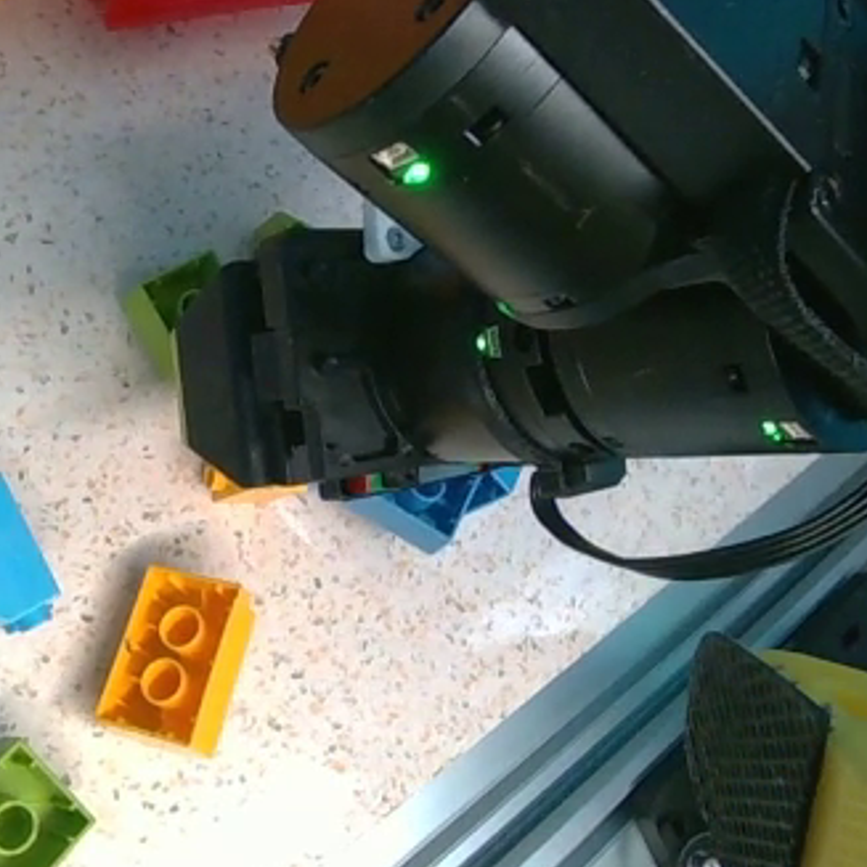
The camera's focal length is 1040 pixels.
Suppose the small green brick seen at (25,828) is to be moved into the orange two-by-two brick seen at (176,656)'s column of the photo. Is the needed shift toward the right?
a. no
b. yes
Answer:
b. yes
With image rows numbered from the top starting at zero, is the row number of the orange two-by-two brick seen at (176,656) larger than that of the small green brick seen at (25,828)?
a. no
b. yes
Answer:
a. no
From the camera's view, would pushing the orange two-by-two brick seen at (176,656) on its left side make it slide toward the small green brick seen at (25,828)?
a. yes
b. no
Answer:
b. no
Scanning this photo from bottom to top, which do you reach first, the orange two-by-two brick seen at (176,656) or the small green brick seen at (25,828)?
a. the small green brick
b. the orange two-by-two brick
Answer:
a. the small green brick
